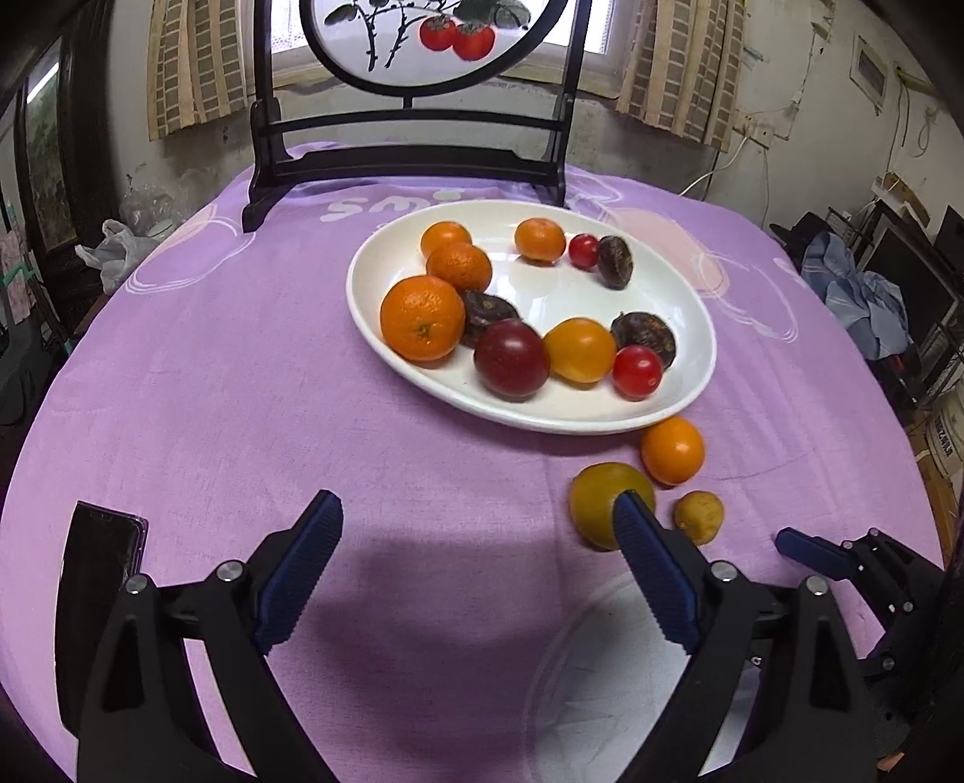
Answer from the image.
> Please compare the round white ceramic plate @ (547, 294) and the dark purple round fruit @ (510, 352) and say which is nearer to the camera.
dark purple round fruit
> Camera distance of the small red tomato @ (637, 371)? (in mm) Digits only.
188
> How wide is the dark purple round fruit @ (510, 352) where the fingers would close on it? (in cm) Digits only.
3.9
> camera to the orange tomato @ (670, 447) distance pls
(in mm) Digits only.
164
